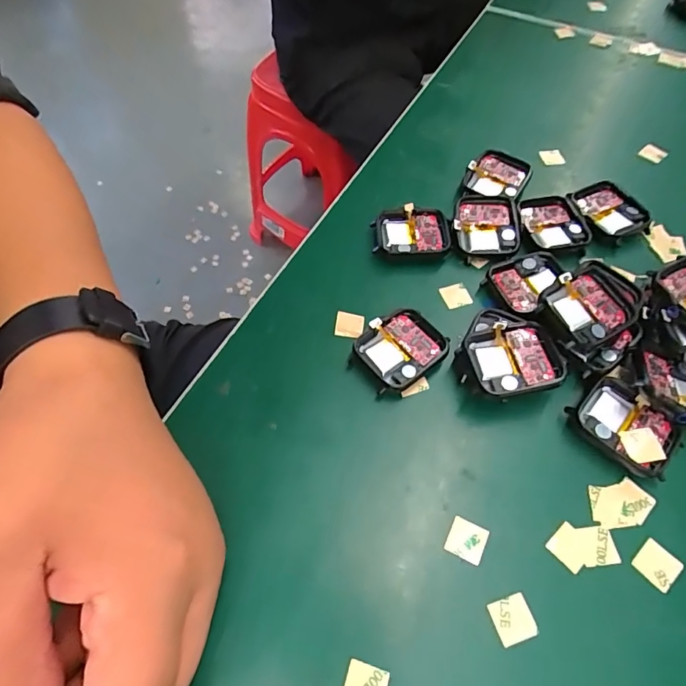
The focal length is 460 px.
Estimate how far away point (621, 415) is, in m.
0.217
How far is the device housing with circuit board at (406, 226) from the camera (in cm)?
28.5
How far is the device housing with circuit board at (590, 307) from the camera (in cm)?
23.2
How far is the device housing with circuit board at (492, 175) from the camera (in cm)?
30.8
